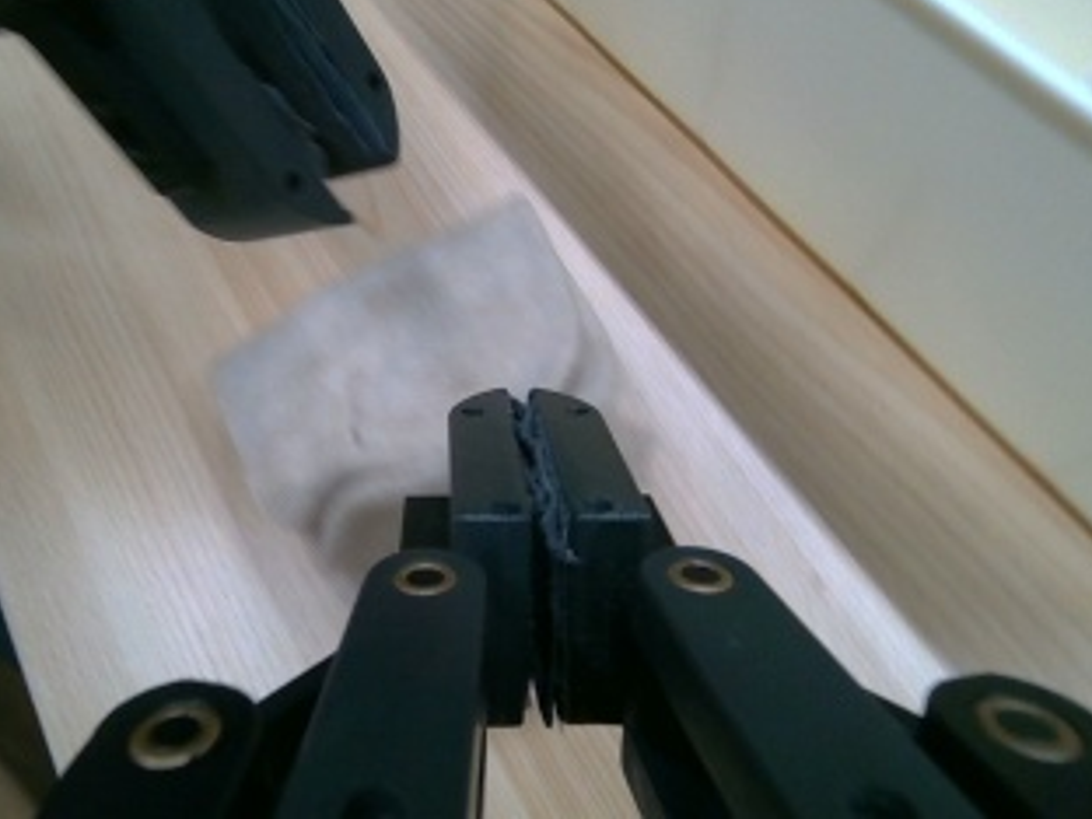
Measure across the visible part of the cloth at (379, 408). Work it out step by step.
True size ≈ 9.2 cm
Opposite edges: (257, 492), (566, 281)
Size in the image = sqrt((566 - 257)^2 + (492 - 281)^2) = 374 px
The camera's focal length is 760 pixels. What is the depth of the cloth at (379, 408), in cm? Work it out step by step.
Depth = focal length * true size / size in the image = 760 * 9.2 / 374 = 18.7 cm
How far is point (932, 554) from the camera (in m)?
0.16
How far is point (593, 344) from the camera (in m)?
0.19
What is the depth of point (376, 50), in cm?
23.7
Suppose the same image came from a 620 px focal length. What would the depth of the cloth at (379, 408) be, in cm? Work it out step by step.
Depth = focal length * true size / size in the image = 620 * 9.2 / 374 = 15.3 cm
